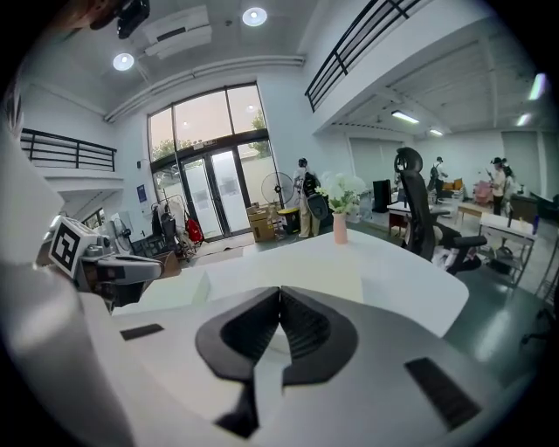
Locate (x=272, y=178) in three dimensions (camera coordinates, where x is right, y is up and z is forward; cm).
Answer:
(-17.0, 108.2, 330.3)

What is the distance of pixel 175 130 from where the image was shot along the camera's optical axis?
8.922 ft

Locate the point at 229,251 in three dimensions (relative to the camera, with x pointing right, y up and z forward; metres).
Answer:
(-1.058, -0.679, 2.674)

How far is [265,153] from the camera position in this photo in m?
3.365

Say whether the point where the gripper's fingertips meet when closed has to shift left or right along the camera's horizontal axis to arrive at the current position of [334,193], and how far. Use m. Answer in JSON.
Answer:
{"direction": "right", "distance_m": 0.188}

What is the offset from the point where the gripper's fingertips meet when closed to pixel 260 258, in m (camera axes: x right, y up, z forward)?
(-0.072, -0.117, 0.454)

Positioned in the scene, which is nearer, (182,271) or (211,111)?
(182,271)

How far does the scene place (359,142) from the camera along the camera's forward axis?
345.1 cm

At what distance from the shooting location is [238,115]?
3.003 metres

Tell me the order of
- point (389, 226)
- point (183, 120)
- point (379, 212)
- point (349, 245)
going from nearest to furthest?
point (349, 245)
point (389, 226)
point (183, 120)
point (379, 212)

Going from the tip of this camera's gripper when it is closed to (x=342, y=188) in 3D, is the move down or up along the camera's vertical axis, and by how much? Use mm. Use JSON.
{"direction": "up", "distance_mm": 156}

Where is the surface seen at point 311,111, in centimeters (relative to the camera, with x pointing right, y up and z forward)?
(92.7, 308.9, 302.8)

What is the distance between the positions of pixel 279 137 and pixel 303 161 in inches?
53.42

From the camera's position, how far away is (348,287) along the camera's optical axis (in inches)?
11.42

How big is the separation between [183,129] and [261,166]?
2.542m

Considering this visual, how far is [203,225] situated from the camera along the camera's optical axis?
3429 mm

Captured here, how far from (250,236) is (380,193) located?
13.530 ft

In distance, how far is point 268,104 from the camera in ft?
9.367

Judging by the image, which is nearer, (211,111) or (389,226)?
(389,226)

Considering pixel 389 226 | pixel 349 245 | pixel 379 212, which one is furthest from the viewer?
pixel 379 212

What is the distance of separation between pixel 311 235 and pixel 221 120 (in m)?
3.828

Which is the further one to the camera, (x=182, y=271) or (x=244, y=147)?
(x=244, y=147)

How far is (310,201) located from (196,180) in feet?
9.981

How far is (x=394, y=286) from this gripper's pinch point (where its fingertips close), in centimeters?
33.6

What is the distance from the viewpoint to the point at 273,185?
3.338 m

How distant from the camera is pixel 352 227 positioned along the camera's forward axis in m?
2.720

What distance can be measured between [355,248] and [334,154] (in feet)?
12.454
